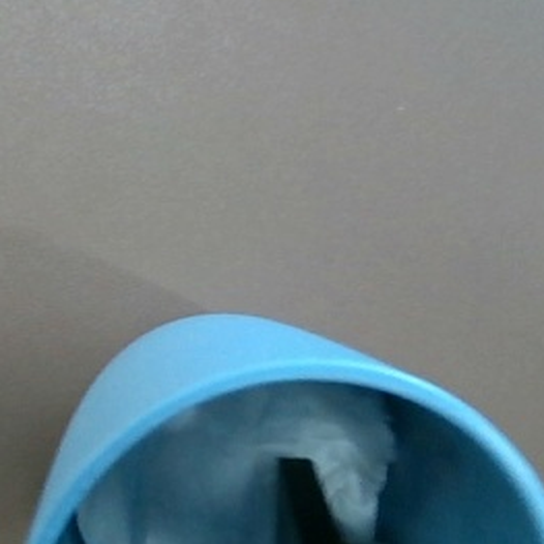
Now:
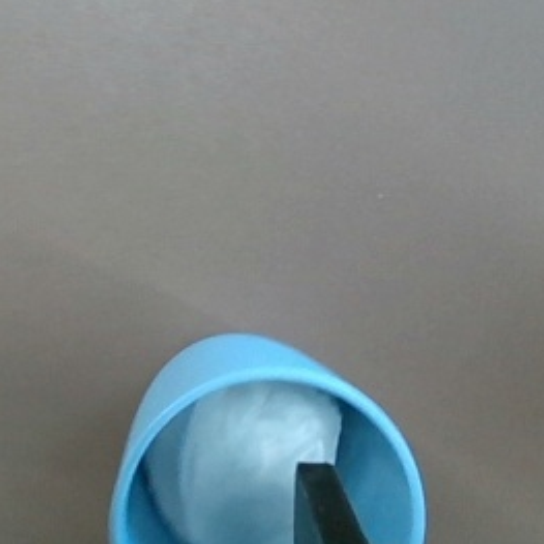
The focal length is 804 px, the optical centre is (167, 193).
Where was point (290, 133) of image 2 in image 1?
[266, 25]
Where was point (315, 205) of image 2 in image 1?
[307, 128]
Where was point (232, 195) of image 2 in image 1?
[187, 118]
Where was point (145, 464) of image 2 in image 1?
[74, 529]
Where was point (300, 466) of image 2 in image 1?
on the gripper
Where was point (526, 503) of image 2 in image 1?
out of view
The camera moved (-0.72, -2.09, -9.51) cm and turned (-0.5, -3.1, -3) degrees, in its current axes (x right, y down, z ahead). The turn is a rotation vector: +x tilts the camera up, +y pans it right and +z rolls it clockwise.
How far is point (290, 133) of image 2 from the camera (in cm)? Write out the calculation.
Same point in image 1: (266, 25)
Lens distortion: small
Corrected for the turn = (266, 25) rotated by (0.5, 3.1, 3) degrees = (320, 23)
Disparity in y = 23 − 133 = -110 px
Pixels from centre = 23 − 193 = -170 px
Depth = (focal length × move down − pixels from centre × move ahead) ÷ disparity = (804 × (-2.09) − (-170) × (-9.51)) ÷ (-110) = (-1680.36 − 1616.7) ÷ (-110) = -3297.06 ÷ (-110) = 30.0 cm
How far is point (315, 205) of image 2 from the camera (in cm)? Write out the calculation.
Same point in image 1: (307, 128)
Lens distortion: small
Corrected for the turn = (307, 128) rotated by (0.5, 3.1, 3) degrees = (356, 129)
Disparity in y = 129 − 205 = -76 px
Pixels from centre = 129 − 193 = -64 px
Depth = (focal length × move down − pixels from centre × move ahead) ÷ disparity = (804 × (-2.09) − (-64) × (-9.51)) ÷ (-76) = (-1680.36 − 608.64) ÷ (-76) = -2289 ÷ (-76) = 30.1 cm
